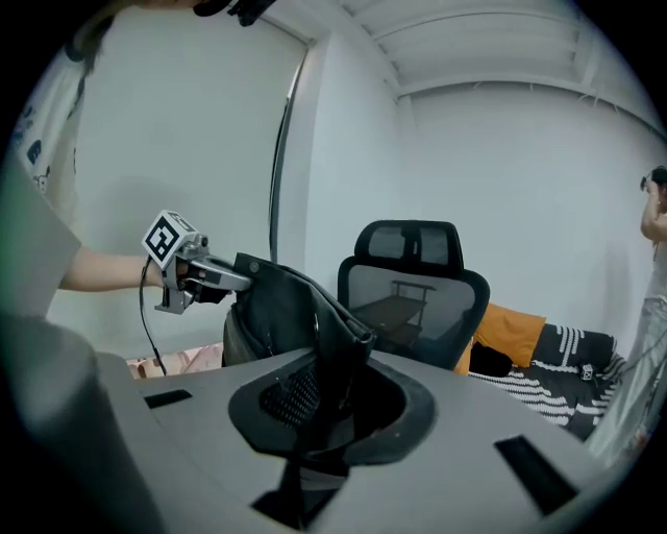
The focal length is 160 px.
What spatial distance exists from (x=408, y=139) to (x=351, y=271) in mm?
1604

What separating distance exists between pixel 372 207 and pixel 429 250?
643 mm

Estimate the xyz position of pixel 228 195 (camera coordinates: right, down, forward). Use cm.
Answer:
(-45.8, -30.8, 55.9)

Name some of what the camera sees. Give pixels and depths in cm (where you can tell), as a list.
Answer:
- bag [273,312]
- chair [412,283]: 51.4 cm

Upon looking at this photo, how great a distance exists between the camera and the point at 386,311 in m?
0.548

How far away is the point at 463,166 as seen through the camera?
1012mm

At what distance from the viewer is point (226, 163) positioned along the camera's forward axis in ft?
1.700

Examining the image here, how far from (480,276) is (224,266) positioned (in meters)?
0.648

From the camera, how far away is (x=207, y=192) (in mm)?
494

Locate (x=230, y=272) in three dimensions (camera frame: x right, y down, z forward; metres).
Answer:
(-0.178, 0.008, 0.237)

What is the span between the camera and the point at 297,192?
2.132 feet

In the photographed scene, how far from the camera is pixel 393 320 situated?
1.722ft

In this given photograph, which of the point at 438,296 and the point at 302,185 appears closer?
the point at 438,296

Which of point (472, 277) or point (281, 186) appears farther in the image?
point (281, 186)

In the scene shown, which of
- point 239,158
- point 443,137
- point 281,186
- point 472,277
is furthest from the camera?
point 443,137

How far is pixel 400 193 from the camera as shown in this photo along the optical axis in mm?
1359

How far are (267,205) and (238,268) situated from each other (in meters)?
0.553

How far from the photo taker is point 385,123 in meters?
1.021
